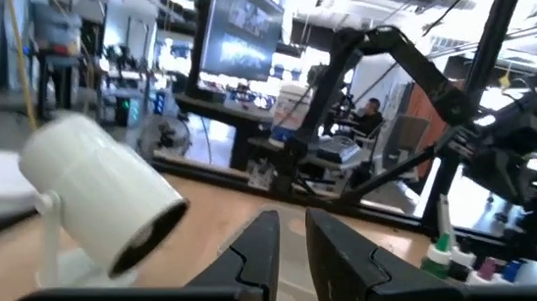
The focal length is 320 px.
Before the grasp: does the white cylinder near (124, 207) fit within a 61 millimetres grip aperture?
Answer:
no
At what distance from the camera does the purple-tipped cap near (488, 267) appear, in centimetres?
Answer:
approx. 35.5 centimetres
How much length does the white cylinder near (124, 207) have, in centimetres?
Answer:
approx. 16.2 centimetres
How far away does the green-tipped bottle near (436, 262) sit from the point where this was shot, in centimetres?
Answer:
approx. 41.2 centimetres
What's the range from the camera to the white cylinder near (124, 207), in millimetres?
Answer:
approx. 281 millimetres
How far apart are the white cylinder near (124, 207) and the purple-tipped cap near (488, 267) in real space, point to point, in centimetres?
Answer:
approx. 39.3 centimetres
